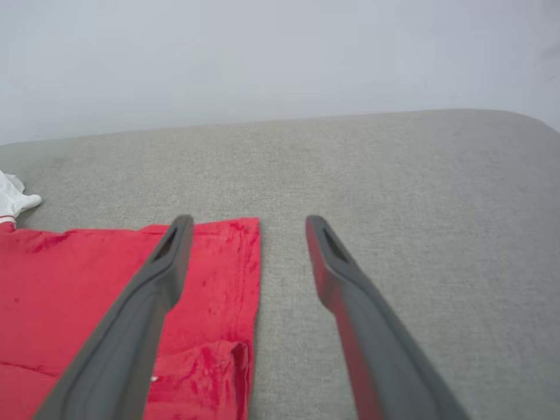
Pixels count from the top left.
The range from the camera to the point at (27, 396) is 17.0 centimeters.
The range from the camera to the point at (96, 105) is 60.2 centimeters.
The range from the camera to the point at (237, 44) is 51.2 centimeters.
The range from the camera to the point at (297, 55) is 52.4 centimeters.
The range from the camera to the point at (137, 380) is 5.8 centimeters.
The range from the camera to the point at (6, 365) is 18.6 centimeters.
